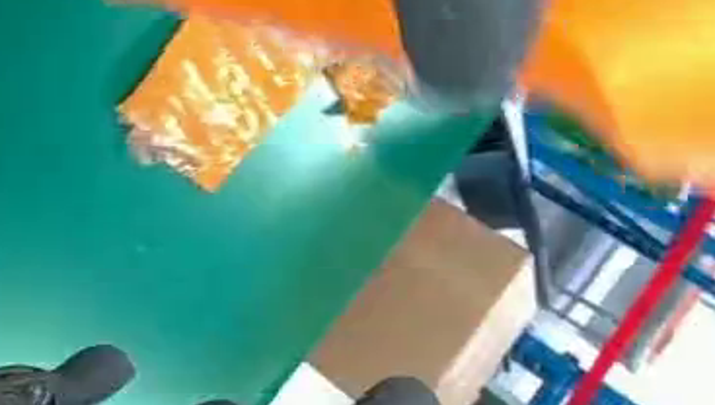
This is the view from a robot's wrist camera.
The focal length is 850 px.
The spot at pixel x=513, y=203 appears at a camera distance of 95 centimetres.
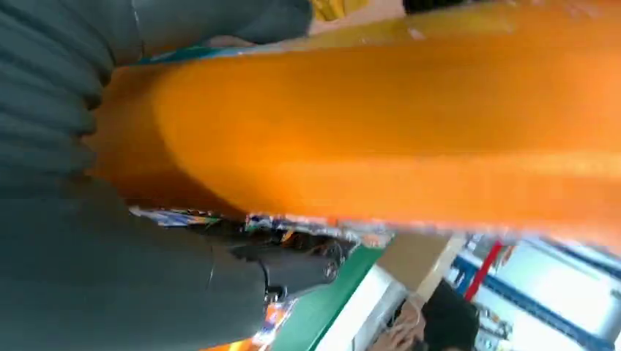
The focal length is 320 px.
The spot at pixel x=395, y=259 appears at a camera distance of 80 centimetres.
